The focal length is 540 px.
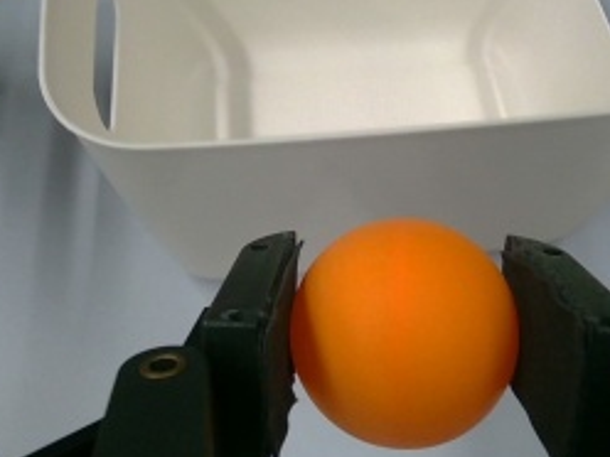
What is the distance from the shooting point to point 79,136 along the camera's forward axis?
0.174 metres

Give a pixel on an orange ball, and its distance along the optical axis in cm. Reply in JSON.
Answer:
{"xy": [404, 332], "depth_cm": 6.7}

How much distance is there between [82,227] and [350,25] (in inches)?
8.59

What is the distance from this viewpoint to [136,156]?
0.179m

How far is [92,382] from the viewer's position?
0.941ft

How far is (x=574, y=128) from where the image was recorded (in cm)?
18.5

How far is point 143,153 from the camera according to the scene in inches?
6.98

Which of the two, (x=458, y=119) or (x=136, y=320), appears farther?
(x=458, y=119)

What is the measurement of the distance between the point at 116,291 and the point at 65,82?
14.3 cm

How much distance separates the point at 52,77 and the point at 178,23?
0.541 feet

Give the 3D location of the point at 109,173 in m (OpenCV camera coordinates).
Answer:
(-0.070, -0.020, 0.198)

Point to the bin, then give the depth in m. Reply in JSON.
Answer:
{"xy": [392, 175], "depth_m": 0.205}

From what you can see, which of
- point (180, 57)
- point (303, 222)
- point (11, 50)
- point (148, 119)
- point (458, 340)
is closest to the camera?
point (458, 340)

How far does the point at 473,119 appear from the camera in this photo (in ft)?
1.170

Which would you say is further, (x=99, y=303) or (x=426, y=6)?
(x=426, y=6)

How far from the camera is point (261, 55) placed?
1.233 feet

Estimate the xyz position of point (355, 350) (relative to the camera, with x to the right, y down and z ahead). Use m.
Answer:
(0.007, 0.015, 0.067)

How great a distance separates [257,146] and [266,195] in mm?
38

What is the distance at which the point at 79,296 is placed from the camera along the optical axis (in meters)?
0.308
